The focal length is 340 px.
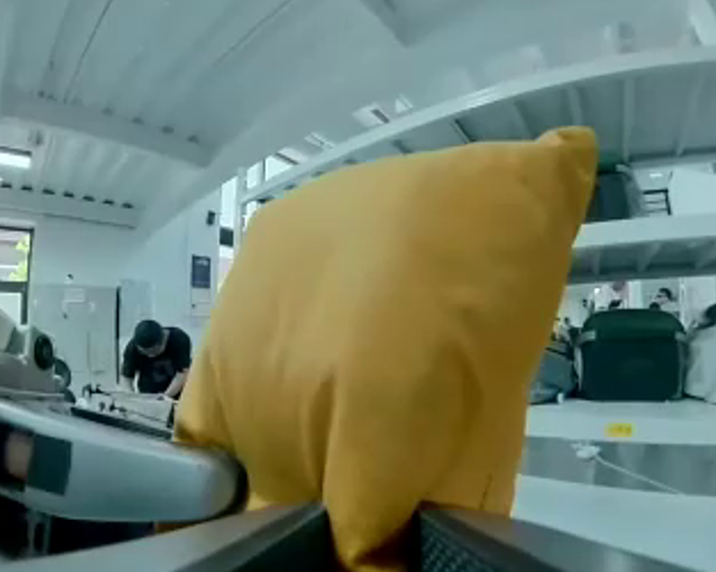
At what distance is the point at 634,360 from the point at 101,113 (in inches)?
124.54

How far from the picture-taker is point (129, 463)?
0.092 metres

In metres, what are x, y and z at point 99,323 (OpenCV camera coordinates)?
(-2.702, 0.317, 3.143)

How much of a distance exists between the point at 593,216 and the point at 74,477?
37.27 inches

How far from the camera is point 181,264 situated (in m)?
4.296

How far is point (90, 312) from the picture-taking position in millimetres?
3079

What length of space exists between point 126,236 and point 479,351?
15.393 feet

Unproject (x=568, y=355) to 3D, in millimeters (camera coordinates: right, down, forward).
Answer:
(557, 172, 805)

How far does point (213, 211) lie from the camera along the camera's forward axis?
15.471 ft

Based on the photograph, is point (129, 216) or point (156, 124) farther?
point (129, 216)

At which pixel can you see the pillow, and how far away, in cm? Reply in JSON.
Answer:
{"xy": [376, 376], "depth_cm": 9.3}

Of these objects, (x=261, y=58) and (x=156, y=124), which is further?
(x=156, y=124)

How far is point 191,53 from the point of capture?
1722 millimetres

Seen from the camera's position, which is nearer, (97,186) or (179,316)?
(97,186)

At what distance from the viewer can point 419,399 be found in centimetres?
9.1

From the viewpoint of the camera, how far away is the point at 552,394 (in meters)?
0.766

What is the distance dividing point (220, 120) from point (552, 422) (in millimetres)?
2741

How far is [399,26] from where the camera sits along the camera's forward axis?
5.085 feet
